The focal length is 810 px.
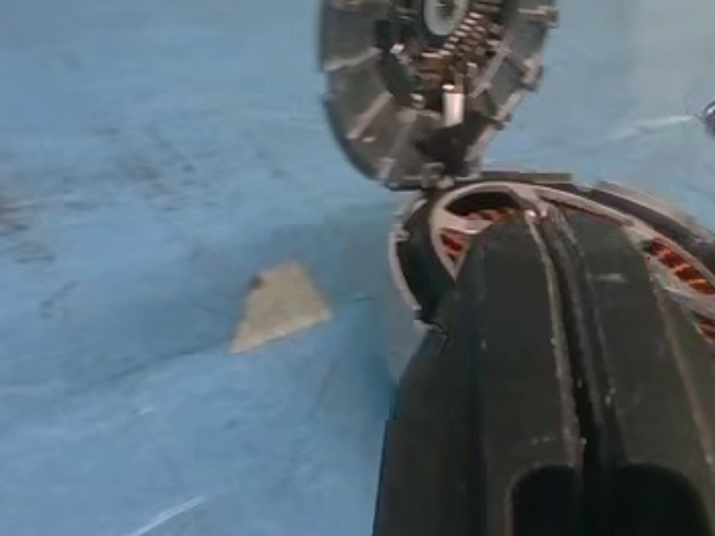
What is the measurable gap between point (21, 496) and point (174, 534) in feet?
0.097

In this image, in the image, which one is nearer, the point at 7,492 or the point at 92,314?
the point at 7,492

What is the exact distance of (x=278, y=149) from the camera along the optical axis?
0.276 metres

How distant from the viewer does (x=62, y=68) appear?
0.304 m

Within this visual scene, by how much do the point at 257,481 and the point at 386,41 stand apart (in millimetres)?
96

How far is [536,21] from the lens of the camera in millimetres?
210

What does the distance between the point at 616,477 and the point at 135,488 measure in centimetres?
12.4

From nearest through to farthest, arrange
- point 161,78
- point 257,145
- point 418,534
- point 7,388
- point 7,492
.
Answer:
point 418,534, point 7,492, point 7,388, point 257,145, point 161,78

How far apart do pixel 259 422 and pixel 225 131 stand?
0.131m

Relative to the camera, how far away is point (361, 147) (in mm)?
174

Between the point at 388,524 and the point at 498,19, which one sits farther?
the point at 498,19

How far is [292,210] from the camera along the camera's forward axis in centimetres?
24.8

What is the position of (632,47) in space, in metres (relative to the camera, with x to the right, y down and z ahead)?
(0.147, -0.118, 0.410)

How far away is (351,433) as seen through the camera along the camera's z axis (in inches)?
7.17

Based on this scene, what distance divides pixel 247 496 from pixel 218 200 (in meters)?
0.106

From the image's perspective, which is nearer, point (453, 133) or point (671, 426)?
point (671, 426)

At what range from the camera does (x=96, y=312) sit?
20.4 cm

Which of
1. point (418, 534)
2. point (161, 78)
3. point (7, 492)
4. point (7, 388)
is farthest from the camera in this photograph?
point (161, 78)

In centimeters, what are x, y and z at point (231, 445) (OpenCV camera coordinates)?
(-2.6, 3.7, 17.6)

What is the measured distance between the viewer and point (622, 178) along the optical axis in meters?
0.293

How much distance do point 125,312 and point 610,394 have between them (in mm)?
160

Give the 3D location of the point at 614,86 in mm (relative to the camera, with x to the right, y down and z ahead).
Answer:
(121, -86, 364)

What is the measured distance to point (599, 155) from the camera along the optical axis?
30.5 centimetres
